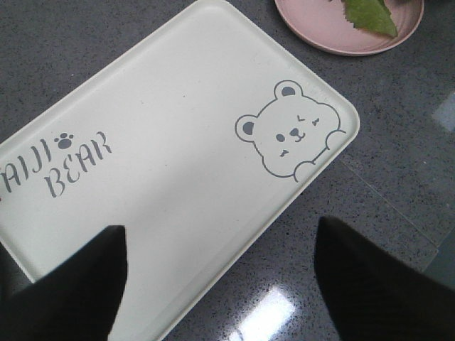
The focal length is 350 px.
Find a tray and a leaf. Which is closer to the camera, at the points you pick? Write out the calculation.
Tray: at (193, 138), depth: about 40.9 cm
Leaf: at (368, 14), depth: about 46.0 cm
Depths: 40.9 < 46.0
Closer to the camera: tray
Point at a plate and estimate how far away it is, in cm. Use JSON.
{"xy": [318, 21], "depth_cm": 46.6}
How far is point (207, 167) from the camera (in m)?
0.397
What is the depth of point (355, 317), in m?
0.093
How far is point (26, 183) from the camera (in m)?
0.384
